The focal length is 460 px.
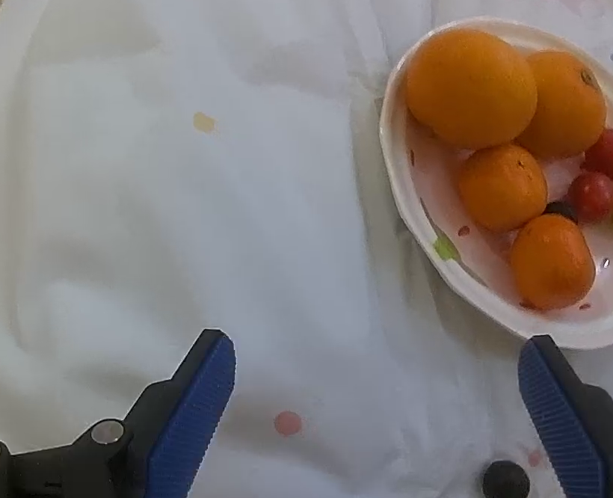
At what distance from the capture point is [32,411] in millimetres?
159

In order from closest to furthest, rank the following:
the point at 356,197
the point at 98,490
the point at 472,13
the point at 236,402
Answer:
the point at 98,490 → the point at 236,402 → the point at 356,197 → the point at 472,13

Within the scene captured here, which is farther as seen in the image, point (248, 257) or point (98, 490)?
point (248, 257)

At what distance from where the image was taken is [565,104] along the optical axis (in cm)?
19.6

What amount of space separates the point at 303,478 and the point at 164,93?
0.564 ft

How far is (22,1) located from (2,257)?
0.537 ft

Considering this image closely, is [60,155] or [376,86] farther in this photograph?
[376,86]

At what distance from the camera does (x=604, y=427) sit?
0.068 m

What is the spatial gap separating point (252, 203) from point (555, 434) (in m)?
0.143

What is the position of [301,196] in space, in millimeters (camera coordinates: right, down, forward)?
(-2, -23, 197)

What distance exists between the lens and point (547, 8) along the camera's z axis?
0.864ft

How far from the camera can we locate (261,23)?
0.710ft

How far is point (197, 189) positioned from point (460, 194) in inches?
4.79

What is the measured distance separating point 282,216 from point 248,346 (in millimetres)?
55

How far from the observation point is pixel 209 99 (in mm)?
195

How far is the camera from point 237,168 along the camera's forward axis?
190 mm

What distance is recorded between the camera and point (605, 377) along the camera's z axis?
200 millimetres

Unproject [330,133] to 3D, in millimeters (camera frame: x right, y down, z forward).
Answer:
(10, -54, 210)

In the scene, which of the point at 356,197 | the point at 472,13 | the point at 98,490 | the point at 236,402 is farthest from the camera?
the point at 472,13

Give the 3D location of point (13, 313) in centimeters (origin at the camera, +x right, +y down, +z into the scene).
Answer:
(-13.3, 3.0, 17.6)

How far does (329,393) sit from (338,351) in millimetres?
18

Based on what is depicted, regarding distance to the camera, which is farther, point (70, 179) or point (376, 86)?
point (376, 86)

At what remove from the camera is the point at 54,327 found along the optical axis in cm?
16.9
